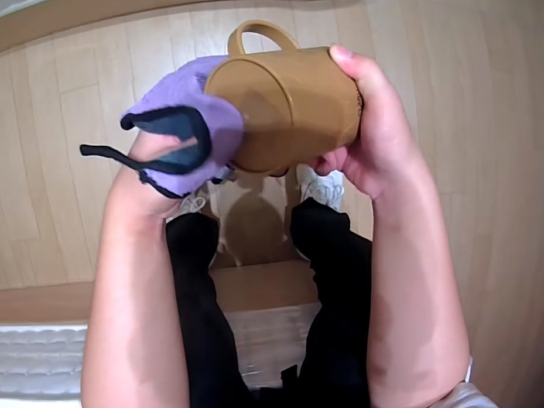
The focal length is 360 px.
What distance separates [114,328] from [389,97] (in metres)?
0.283

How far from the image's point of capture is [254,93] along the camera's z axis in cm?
21.9

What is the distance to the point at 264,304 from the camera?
72.0 cm

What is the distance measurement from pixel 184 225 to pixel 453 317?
1.714 feet

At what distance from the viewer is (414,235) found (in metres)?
0.282

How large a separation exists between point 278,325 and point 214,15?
683 millimetres

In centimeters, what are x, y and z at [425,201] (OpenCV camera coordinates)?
(12.4, -0.5, 27.3)

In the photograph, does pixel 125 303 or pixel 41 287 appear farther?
pixel 41 287

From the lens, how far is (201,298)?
0.488 metres

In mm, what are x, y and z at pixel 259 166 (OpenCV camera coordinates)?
(-8, -25, 235)

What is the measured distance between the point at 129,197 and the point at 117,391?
17.1cm

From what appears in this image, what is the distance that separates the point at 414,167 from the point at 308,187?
1.823ft

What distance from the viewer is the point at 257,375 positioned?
458 millimetres

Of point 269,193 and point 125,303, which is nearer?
point 125,303

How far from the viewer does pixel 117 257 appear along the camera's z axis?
0.887 feet

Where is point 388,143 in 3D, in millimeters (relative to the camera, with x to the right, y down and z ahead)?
(87, -45, 255)

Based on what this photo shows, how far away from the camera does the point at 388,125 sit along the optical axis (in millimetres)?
251

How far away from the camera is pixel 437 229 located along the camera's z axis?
0.277 m

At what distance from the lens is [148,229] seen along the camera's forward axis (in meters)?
0.279

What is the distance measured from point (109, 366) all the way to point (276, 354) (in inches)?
11.72
